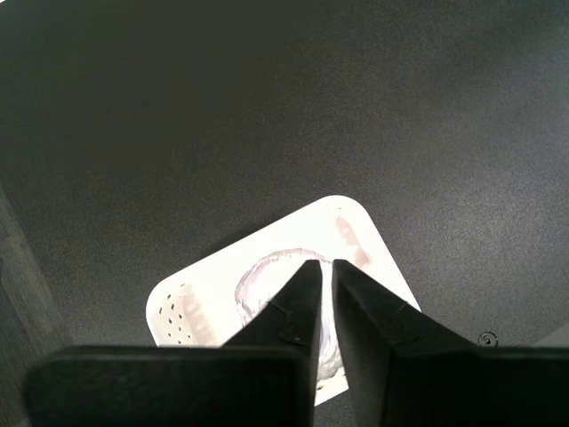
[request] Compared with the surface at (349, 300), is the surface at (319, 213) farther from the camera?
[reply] yes
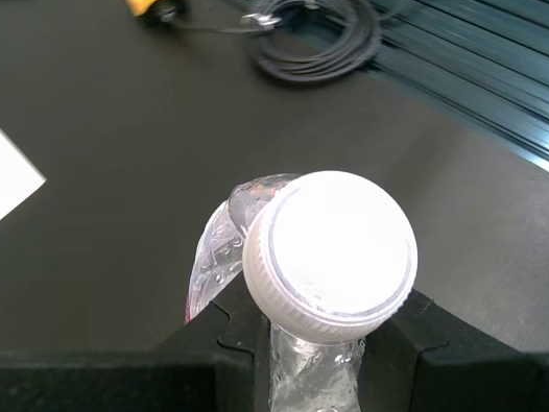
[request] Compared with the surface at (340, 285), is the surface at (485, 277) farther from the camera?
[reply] yes
